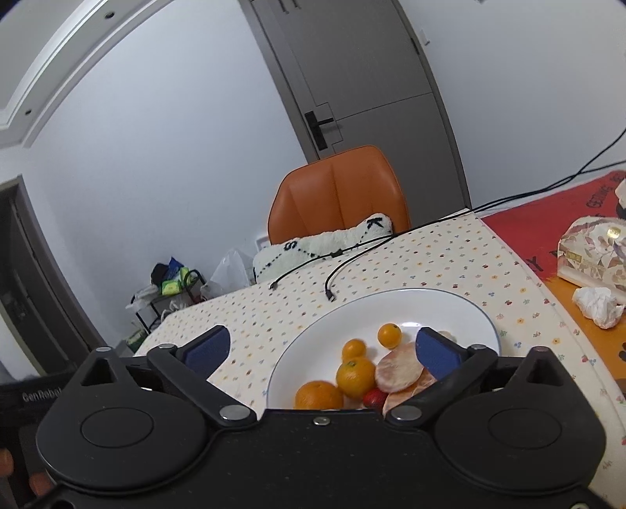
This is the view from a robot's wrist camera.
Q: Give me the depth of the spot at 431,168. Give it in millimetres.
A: About 1601 mm.
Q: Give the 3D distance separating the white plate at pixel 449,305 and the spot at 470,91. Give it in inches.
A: Around 49.6 in, point to point.
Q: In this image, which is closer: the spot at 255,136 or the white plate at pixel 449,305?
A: The nearer one is the white plate at pixel 449,305.
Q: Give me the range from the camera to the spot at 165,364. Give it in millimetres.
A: Looks like 74 mm.
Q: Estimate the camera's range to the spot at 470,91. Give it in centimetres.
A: It's 105.0 cm away.
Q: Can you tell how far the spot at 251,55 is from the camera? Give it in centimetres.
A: 137.8 cm from the camera.
